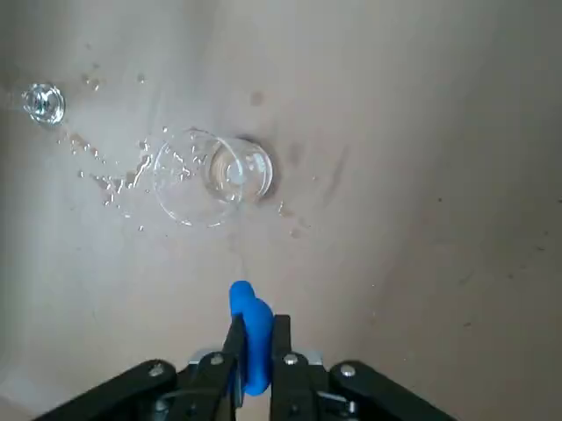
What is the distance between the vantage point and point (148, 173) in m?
0.46

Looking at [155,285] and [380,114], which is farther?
[155,285]

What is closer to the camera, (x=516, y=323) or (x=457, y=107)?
(x=457, y=107)

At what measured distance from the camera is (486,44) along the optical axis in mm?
355

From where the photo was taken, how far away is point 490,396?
41.5 centimetres

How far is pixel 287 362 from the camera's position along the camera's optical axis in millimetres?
106

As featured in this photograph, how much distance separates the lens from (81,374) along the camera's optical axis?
546 millimetres

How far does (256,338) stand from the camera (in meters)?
0.13

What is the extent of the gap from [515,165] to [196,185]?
1.237 feet

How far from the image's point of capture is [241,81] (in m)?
0.41

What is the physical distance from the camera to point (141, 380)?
98mm

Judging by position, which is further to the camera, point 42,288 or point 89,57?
point 42,288

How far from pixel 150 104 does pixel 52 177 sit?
0.639 feet

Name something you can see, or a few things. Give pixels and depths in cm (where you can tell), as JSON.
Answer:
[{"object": "pipette", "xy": [250, 329], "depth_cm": 13.4}, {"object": "beaker", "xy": [216, 179]}]

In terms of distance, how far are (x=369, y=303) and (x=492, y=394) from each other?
0.18 meters

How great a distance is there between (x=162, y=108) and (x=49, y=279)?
1.081 feet

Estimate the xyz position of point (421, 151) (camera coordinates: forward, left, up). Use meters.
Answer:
(0.386, -0.158, 0.069)

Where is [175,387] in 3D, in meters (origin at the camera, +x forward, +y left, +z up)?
(0.103, 0.033, -0.054)
